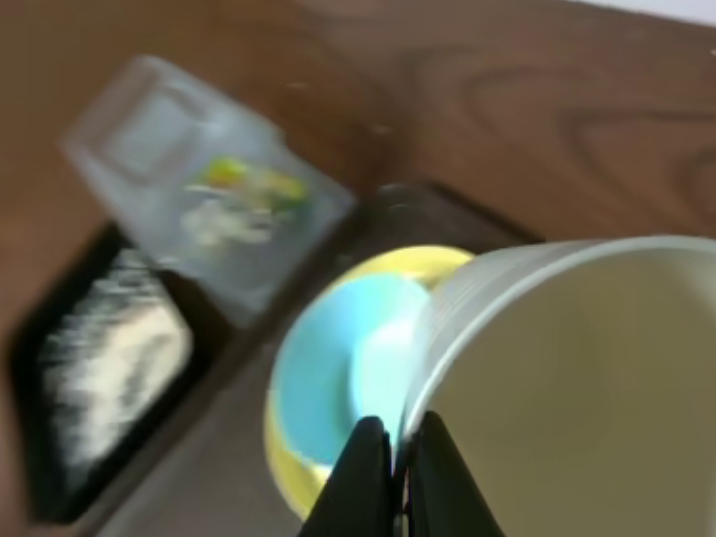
[request] Let me know the depth of point (258, 425).
Options: 21 cm | 45 cm
[reply] 45 cm
[request] Let me know the depth of point (102, 31).
Options: 46 cm | 91 cm
[reply] 91 cm
[request] Let me know the depth of point (703, 236).
Options: 66 cm | 33 cm | 47 cm | 24 cm
[reply] 33 cm
